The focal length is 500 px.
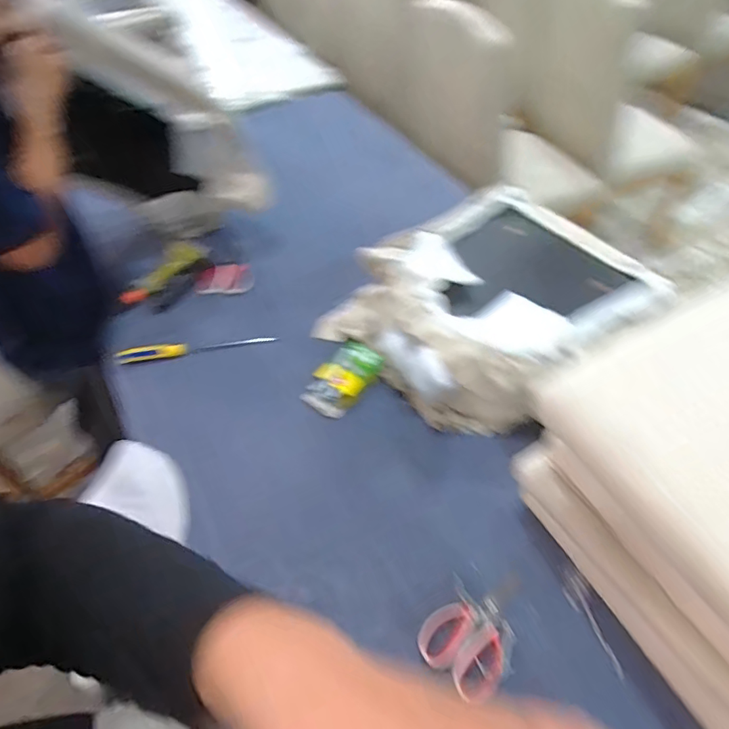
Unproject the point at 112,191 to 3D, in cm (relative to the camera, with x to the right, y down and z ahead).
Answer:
(-60.9, -41.8, 120.1)

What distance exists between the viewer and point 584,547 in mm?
690

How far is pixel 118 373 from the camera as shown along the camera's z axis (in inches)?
39.26

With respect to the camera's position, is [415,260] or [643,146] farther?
[643,146]

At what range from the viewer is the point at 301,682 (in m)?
0.225

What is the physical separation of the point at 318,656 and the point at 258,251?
1.108 m

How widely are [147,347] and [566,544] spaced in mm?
839

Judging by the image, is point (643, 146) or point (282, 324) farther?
point (643, 146)

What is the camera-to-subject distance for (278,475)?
0.934 m

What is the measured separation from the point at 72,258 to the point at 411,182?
2.969ft

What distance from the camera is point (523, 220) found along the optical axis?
1039mm

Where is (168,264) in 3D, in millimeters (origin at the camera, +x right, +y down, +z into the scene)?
(-457, -234, 1160)

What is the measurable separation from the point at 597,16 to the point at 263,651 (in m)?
1.806

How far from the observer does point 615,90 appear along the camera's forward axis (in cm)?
166.2

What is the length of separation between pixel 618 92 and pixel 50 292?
1.828 metres

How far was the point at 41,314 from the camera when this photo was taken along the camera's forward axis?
1.194 metres

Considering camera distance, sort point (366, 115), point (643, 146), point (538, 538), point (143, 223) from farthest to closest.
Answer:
point (643, 146)
point (366, 115)
point (143, 223)
point (538, 538)

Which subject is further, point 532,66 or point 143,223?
point 532,66

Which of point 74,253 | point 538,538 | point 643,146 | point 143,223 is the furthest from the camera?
point 643,146

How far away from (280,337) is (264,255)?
30.1 cm

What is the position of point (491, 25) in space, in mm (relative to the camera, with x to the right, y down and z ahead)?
(379, -1010, 1483)

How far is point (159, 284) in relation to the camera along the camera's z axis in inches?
44.67

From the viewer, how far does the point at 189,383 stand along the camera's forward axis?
3.269 ft
